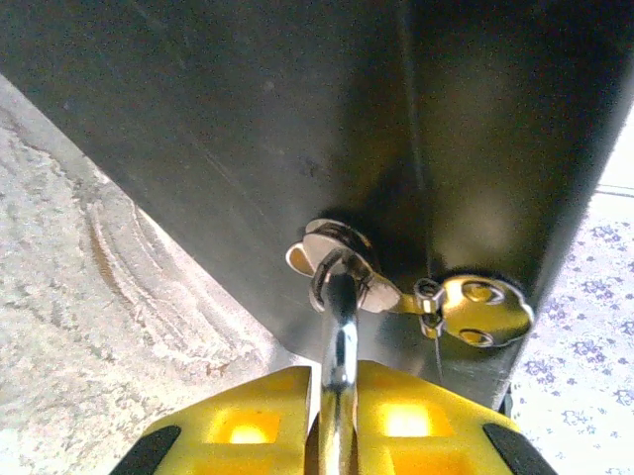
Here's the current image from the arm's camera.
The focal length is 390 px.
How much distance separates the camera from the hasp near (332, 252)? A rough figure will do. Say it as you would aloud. Three inches.
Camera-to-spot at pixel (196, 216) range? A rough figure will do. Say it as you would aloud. Four inches.
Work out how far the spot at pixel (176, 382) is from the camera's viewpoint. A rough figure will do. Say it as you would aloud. Five inches.
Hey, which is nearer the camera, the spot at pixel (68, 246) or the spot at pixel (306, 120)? The spot at pixel (306, 120).
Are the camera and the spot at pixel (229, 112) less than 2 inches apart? No.
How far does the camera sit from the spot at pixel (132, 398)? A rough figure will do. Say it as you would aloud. Four inches.
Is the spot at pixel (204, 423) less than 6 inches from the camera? Yes.
